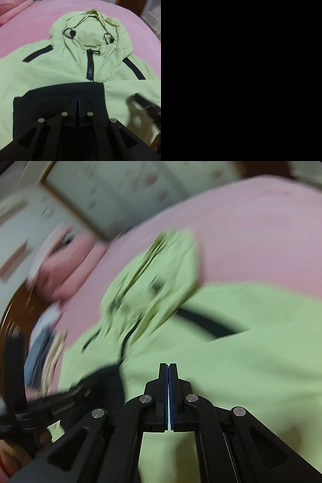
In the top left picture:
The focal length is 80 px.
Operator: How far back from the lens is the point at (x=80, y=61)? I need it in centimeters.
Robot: 18.2 cm
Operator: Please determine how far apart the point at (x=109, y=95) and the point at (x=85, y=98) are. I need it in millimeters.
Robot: 50 mm
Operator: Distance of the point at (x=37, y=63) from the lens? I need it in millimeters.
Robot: 164 mm
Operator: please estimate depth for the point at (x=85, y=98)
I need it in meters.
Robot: 0.138 m
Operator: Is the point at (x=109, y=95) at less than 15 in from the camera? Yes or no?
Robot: yes
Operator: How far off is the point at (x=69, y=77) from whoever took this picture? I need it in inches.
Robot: 6.3 in
